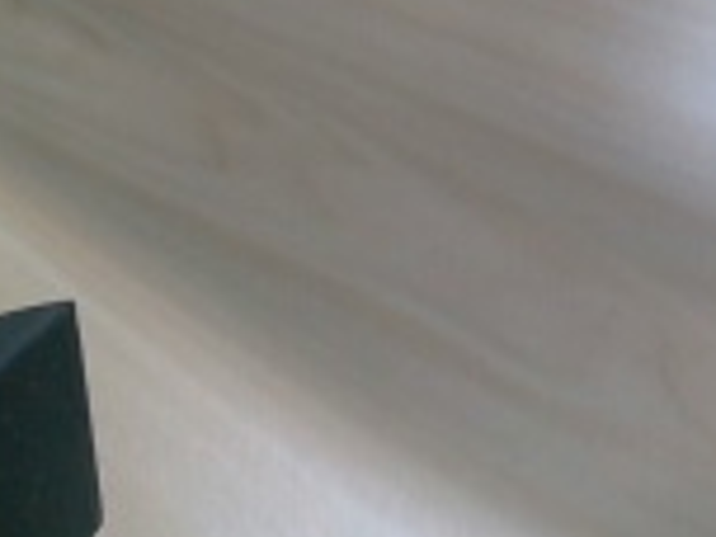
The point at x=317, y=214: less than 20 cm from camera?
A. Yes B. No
B
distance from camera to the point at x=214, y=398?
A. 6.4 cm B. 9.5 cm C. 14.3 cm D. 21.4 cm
D
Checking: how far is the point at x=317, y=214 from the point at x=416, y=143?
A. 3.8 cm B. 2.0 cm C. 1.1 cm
A
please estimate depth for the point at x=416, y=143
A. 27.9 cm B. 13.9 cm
A
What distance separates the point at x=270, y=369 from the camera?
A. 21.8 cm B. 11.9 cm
A
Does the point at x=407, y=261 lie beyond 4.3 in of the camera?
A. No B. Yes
B
